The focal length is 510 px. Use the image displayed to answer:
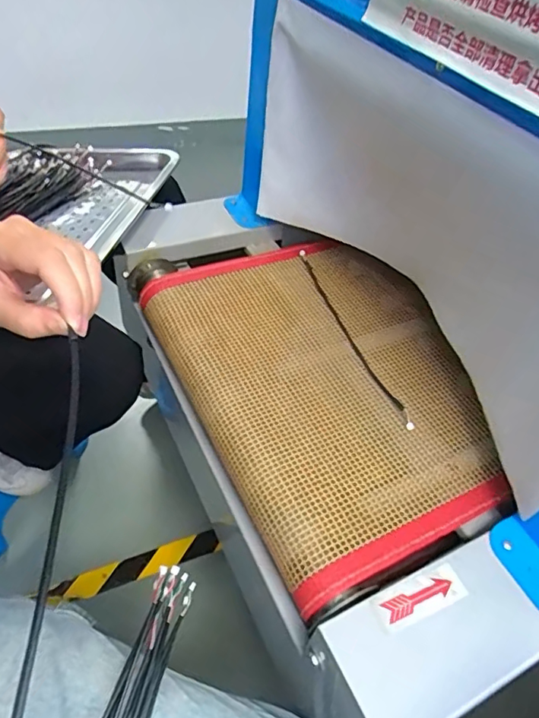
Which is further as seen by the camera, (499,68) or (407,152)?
(407,152)

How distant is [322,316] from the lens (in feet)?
1.910

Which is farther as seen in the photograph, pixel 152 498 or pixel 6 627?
pixel 152 498

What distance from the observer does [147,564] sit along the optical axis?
3.113 feet

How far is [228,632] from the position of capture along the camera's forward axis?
3.007ft

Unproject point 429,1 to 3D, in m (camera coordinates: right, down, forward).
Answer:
(0.115, -0.256, 0.366)

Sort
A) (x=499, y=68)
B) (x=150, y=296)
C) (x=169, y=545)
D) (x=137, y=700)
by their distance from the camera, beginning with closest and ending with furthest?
(x=499, y=68)
(x=137, y=700)
(x=150, y=296)
(x=169, y=545)

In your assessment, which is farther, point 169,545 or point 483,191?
point 169,545

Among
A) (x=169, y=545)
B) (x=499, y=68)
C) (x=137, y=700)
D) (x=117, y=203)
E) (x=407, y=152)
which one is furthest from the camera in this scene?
(x=169, y=545)

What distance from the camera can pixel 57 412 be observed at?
1.817 feet

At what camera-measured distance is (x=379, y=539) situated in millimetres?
412

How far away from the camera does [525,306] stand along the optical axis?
0.406 meters

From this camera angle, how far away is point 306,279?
0.622 m

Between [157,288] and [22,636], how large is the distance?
0.351 m

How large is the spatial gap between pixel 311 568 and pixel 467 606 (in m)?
0.115

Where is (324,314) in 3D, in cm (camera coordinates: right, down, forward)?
(6.3, -5.0, 58.4)

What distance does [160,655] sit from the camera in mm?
391

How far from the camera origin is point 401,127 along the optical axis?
42.8cm

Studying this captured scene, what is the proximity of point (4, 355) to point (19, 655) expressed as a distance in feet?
0.951

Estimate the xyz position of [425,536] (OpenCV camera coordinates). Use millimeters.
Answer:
(126, 143, 416)

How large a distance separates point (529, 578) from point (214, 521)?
26.10 inches

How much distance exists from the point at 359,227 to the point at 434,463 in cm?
26.2

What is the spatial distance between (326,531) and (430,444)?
138mm
